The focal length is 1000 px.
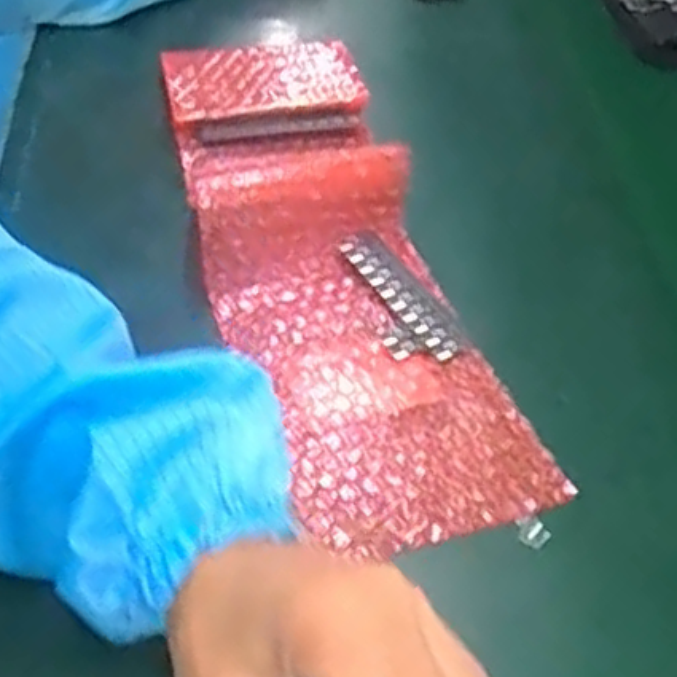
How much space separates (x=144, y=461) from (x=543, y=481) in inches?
7.42

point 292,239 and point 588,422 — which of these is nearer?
point 588,422

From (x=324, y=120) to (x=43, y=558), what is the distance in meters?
0.348

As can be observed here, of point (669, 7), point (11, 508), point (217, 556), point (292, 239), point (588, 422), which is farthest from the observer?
point (669, 7)

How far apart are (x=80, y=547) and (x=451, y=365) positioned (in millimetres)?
217

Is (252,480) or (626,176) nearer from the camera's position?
(252,480)

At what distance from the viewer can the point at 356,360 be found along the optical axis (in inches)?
19.19

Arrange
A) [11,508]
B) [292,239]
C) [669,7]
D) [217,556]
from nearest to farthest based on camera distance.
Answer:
[217,556] → [11,508] → [292,239] → [669,7]

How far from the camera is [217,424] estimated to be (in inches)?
13.30

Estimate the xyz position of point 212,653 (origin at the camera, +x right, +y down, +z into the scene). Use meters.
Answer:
(-0.038, 0.094, 0.299)

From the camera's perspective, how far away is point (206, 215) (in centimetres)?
51.6

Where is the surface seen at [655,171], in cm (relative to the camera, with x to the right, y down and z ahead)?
(21.7, -11.4, 68.3)

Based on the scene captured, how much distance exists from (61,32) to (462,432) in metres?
0.444

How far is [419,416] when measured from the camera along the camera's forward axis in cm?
46.2

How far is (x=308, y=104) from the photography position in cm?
63.4

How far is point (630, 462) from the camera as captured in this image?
465 mm

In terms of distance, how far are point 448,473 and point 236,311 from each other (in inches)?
5.72

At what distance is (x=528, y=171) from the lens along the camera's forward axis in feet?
2.218

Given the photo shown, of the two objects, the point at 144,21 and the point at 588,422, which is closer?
the point at 588,422

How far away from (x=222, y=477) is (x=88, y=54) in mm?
484

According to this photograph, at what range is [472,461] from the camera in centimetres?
44.4

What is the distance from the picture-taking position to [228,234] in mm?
520

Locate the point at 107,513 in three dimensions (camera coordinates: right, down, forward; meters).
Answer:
(-0.074, 0.056, 0.323)
